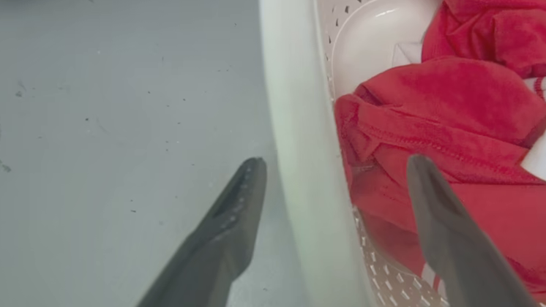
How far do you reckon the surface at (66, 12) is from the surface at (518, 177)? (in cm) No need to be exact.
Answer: Approx. 31 cm
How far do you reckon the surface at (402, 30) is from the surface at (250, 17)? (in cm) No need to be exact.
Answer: Approx. 10 cm
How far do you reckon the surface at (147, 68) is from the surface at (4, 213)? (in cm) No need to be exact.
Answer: Approx. 14 cm
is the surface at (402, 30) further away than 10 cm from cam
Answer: Yes
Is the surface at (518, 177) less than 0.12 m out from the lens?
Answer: No
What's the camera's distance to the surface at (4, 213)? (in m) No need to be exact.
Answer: Approx. 0.29 m
